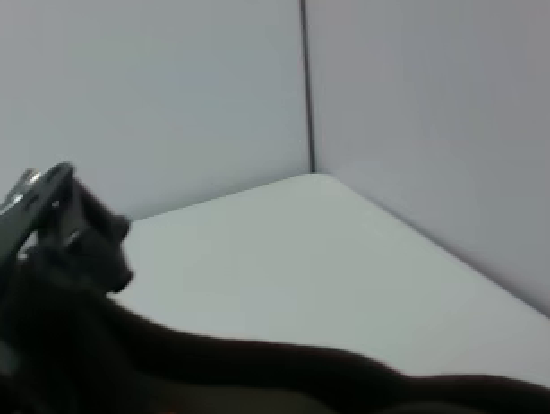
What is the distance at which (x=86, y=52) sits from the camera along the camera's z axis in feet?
2.864

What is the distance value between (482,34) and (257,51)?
262 mm

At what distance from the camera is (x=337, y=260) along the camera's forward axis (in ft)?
2.820

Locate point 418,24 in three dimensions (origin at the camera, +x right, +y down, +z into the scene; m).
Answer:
(0.103, -0.132, 0.797)

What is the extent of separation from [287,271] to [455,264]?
12.8 centimetres

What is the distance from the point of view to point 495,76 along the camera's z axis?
733 millimetres

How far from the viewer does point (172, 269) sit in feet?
2.852

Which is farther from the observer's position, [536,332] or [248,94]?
[248,94]

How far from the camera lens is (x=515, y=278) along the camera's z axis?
0.775 meters

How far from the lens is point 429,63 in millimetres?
796

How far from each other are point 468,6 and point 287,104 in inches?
10.68

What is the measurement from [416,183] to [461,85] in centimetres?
11.2

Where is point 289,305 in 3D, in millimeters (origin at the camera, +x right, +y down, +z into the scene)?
(11, 73, 802)

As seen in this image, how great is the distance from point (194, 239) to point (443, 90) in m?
0.252

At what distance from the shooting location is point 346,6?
880 mm

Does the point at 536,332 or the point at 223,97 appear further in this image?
the point at 223,97

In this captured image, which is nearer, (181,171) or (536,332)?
(536,332)

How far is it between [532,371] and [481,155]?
0.157m

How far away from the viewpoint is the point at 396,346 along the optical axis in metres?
0.742

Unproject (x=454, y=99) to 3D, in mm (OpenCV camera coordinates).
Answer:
(126, -76, 781)

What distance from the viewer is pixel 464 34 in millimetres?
749
